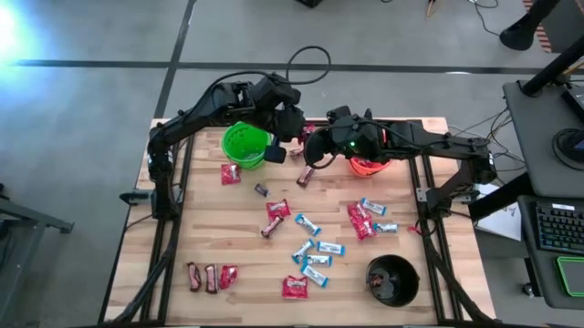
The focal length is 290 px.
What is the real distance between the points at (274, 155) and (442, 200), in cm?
53.7
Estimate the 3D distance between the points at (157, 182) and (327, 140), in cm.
47.3
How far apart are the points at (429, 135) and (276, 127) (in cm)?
32.2
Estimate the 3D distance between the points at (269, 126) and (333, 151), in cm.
15.9
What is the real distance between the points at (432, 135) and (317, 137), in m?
0.23
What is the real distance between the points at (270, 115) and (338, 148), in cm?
17.1
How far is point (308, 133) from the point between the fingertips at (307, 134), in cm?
1.7
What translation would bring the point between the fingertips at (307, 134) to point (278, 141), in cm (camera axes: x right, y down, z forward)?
-7.1, 2.1, -2.9
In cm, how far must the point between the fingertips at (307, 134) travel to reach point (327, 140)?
9.1
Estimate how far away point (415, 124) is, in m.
0.58
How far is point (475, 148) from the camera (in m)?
0.60
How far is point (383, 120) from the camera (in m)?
0.59
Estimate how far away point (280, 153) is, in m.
0.69
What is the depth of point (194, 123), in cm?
60.8
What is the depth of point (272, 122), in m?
0.67
